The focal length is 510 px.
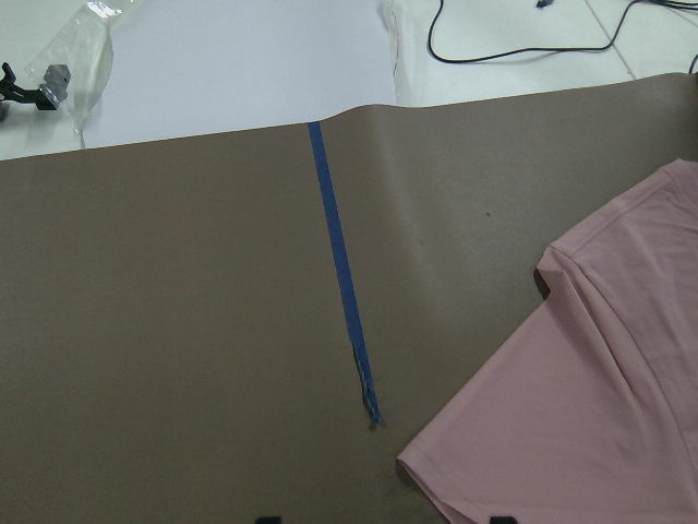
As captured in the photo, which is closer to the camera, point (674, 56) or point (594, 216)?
point (594, 216)

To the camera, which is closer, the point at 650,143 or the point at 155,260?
the point at 155,260

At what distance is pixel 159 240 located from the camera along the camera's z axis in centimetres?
37.8

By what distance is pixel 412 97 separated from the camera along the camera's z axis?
594 mm

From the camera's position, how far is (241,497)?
0.983ft

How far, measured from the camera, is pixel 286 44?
0.61 meters

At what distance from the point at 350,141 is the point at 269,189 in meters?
0.08

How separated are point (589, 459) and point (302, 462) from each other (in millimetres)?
178

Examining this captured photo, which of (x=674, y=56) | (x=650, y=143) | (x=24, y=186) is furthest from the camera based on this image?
(x=674, y=56)

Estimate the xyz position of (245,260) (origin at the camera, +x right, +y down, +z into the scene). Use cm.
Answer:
(-7.6, -0.3, 37.2)

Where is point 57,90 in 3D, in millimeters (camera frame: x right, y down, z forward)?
(-313, -187, 541)

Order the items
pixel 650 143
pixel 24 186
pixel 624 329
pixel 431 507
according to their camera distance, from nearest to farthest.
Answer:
pixel 431 507 → pixel 624 329 → pixel 24 186 → pixel 650 143

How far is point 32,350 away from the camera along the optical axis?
338 mm

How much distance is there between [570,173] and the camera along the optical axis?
0.42 metres

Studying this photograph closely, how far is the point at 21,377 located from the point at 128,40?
0.45 meters

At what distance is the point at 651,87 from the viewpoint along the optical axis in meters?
0.46

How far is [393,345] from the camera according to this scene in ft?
1.13

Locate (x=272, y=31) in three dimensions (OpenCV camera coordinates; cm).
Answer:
(-9.4, -28.5, 61.8)

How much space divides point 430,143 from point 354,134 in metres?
0.06

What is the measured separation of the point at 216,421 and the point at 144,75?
440 mm

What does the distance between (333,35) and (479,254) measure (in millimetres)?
376

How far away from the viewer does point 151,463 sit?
0.31 metres

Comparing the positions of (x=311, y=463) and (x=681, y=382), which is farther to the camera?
(x=681, y=382)
